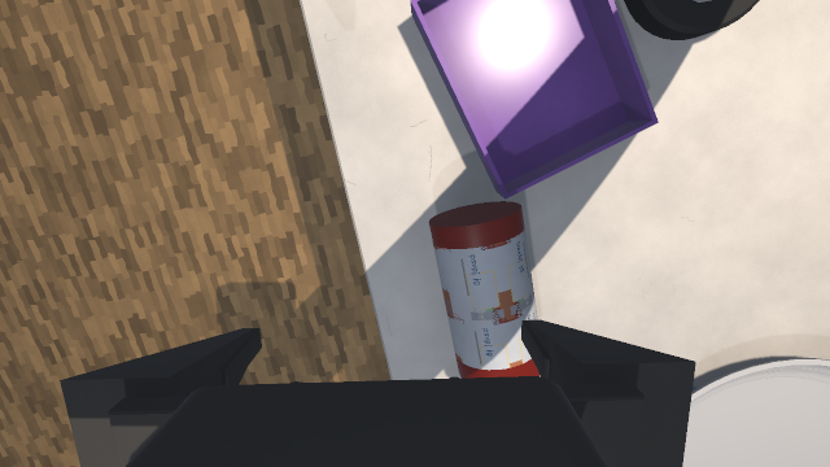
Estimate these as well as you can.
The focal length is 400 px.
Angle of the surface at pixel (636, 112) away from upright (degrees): 0 deg
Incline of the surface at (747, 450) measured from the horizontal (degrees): 0 deg
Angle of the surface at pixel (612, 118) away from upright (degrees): 89 deg
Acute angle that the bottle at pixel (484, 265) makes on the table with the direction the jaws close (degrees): 80 deg
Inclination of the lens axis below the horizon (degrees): 76 deg
